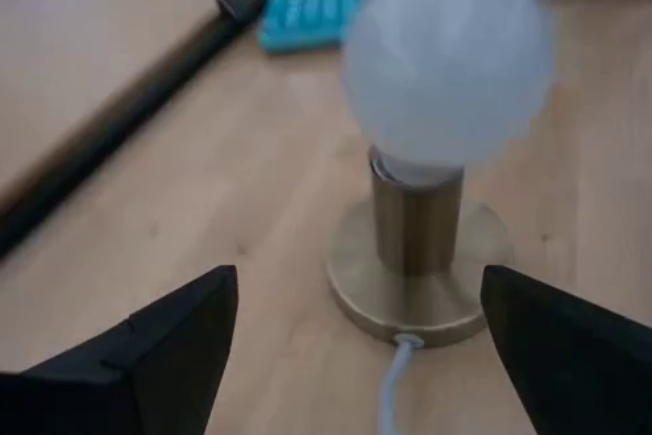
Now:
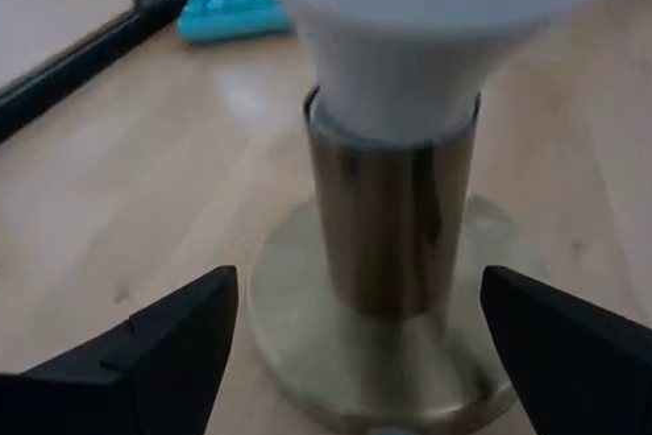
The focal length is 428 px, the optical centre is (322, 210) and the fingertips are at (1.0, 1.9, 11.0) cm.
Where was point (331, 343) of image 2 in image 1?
[376, 288]
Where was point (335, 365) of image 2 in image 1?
[379, 300]
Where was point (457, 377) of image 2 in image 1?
[449, 310]
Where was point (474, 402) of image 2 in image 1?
[458, 324]
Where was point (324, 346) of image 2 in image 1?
[372, 289]
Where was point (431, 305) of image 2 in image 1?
[438, 270]
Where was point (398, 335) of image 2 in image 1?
[417, 285]
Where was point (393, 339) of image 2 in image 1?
[412, 287]
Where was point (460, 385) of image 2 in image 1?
[451, 315]
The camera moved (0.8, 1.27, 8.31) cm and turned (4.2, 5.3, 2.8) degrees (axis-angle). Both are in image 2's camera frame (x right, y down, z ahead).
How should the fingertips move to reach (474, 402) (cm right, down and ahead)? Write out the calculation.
Same point in image 1: (458, 324)
Lens distortion: small
Corrected for the turn = (458, 324) rotated by (-4.2, -5.3, -2.8) degrees = (424, 349)
Shift in y = 349 - 402 = -53 px
Pixels from centre = 349 - 210 = 139 px
Depth = (focal length · move down - pixels from centre · move ahead) / shift = (428 · 1.27 - 139 · 8.31) / (-53) = (543.56 - 1155.09) / (-53) = -611.53 / (-53) = 11.5 cm
Right of the camera = (x - centre x) · depth / focal length = (474 - 322) · 11.5 / 428 = 4.1 cm
Down from the camera = (y - centre y) · depth / focal length = (402 - 210) · 11.5 / 428 = 5.2 cm
From the fingertips = (right, down, depth) - fingertips = (4.1, 5.2, 11.5) - (1.0, 1.9, 11.0) = (3.1, 3.3, 0.5) cm
Between the fingers? no
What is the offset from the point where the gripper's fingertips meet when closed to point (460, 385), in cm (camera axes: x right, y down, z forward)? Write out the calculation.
Same point in image 1: (451, 315)
Lens distortion: small
Corrected for the turn = (451, 315) rotated by (-4.2, -5.3, -2.8) degrees = (417, 340)
Shift in y = 340 - 385 = -45 px
Pixels from centre = 340 - 210 = 130 px
Depth = (focal length · move down - pixels from centre · move ahead) / shift = (428 · 1.27 - 130 · 8.31) / (-45) = (543.56 - 1080.3) / (-45) = -536.74 / (-45) = 11.9 cm
Right of the camera = (x - centre x) · depth / focal length = (460 - 322) · 11.9 / 428 = 3.8 cm
Down from the camera = (y - centre y) · depth / focal length = (385 - 210) · 11.9 / 428 = 4.9 cm
From the fingertips = (right, down, depth) - fingertips = (3.8, 4.9, 11.9) - (1.0, 1.9, 11.0) = (2.8, 3.0, 0.9) cm
Between the fingers? no
